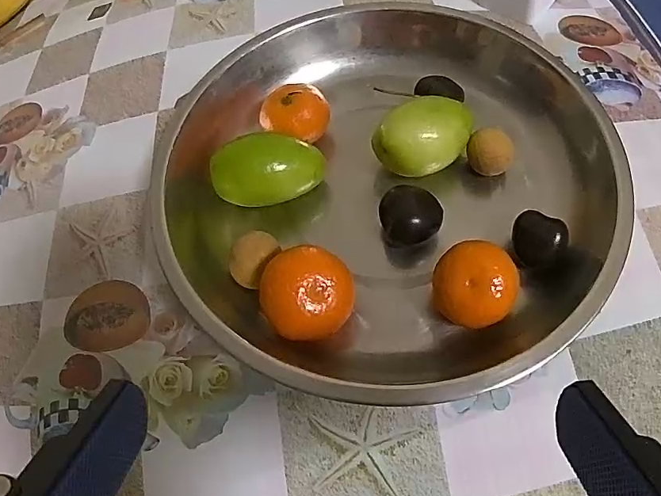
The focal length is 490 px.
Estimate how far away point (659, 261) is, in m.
0.22
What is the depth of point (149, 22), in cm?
34.1
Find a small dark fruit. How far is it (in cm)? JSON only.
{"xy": [410, 213], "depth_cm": 21.6}
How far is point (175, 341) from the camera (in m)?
0.22
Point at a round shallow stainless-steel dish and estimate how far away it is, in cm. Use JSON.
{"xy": [396, 352], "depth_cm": 21.0}
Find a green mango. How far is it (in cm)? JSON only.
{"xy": [255, 170], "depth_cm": 22.8}
